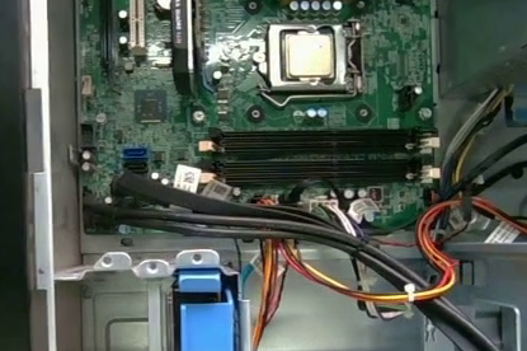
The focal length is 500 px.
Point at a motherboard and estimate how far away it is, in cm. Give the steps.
Pixel: (253, 66)
Edge pixels: (80, 83), (433, 83)
Apparent size = 433 - 80 = 353 px
Real size ≈ 24.3 cm
Distance from the camera = focal length * real size / apparent size = 500 * 24.3 / 353 = 34.4 cm
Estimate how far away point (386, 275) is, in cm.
27.8
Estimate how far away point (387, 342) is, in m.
0.363
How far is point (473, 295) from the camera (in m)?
0.307
